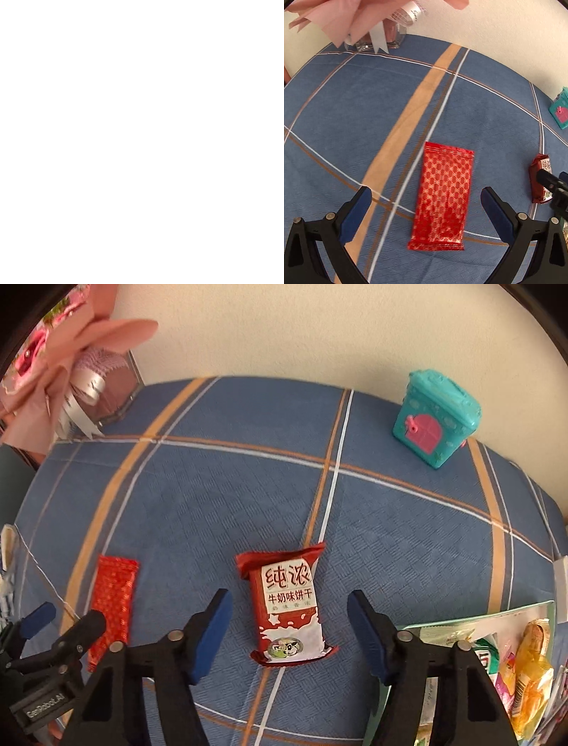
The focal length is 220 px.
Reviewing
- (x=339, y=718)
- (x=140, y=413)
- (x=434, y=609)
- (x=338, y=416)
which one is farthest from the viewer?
(x=140, y=413)

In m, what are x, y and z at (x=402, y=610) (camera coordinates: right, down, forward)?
(0.090, 0.059, 0.147)

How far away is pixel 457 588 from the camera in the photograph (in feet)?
0.489

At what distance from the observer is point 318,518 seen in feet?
0.568

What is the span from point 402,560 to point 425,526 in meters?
0.044

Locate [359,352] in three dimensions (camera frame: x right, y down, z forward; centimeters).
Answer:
(9.2, -23.3, 19.6)

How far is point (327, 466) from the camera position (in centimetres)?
19.2

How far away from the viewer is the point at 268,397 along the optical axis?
0.236m

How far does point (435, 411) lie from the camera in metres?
0.146

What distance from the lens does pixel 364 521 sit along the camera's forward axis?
17.2 centimetres

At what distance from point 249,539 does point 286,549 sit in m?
0.030

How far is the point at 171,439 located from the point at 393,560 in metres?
0.263

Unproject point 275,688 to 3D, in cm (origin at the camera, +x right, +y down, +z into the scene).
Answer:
(-0.9, 11.2, 13.0)

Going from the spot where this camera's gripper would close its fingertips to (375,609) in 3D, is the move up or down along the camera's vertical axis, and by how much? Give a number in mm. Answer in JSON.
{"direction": "down", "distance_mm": 20}

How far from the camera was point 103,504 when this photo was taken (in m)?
0.185

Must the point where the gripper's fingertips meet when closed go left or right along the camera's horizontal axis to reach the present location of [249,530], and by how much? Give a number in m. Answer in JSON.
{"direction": "left", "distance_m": 0.031}

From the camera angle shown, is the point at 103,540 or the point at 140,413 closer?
the point at 103,540

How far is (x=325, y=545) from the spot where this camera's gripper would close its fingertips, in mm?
54

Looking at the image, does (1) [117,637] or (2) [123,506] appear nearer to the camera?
(1) [117,637]

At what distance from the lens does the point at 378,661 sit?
6.9cm

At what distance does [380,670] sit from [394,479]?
0.175 metres

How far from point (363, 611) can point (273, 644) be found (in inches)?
2.44

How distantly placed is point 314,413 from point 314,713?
292mm

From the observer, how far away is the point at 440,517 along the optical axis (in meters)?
0.174

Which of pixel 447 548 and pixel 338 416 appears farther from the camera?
pixel 338 416

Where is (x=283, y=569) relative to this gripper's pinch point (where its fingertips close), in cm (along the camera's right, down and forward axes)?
(-0.4, -1.4, 1.0)

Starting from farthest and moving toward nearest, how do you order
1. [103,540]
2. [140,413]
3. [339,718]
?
[140,413], [103,540], [339,718]
